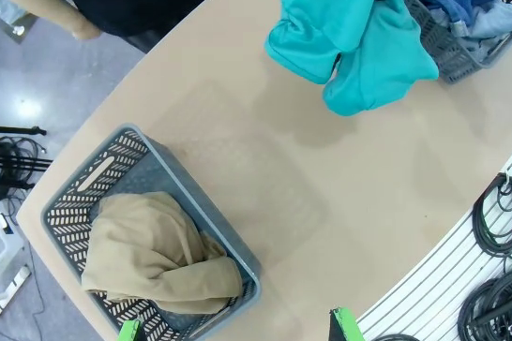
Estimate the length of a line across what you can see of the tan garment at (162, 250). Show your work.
Physical size ~ 21.9 cm
Edge pixels: (90, 236), (236, 265)
Size in the image = sqrt((236 - 90)**2 + (265 - 236)**2) = 149 px
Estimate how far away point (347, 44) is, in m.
0.21
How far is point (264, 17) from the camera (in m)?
0.53
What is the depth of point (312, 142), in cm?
52.5
